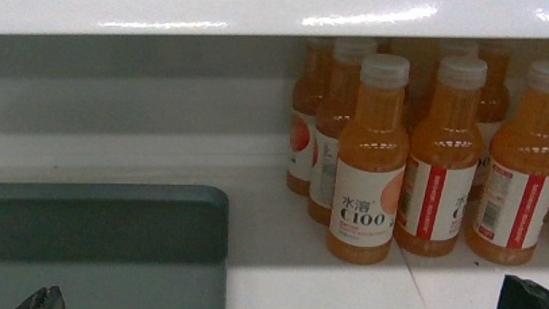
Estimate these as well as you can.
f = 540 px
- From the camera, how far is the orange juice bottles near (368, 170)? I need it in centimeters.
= 47.5
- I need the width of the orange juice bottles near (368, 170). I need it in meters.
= 0.058
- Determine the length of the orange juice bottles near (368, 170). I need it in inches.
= 7.8
